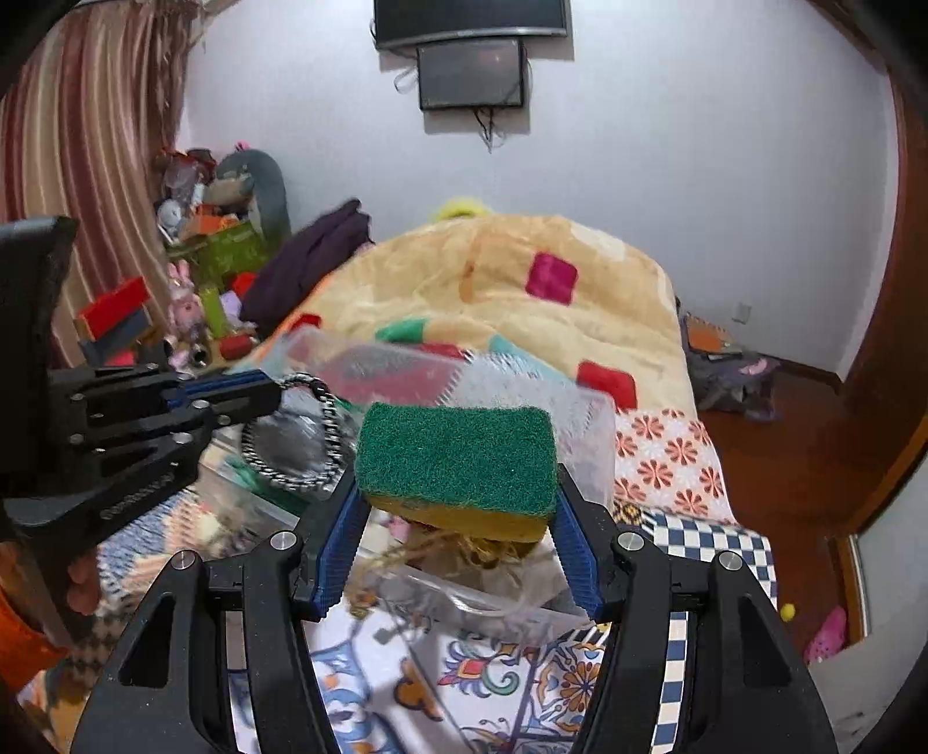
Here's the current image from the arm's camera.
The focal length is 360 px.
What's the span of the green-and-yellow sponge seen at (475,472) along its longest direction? 5.8 centimetres.
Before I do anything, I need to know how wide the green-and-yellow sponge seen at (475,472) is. 3.8 centimetres.
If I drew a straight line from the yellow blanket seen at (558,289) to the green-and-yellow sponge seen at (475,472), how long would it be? 55.8 centimetres.
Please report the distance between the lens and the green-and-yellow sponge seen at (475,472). 9.9 centimetres.
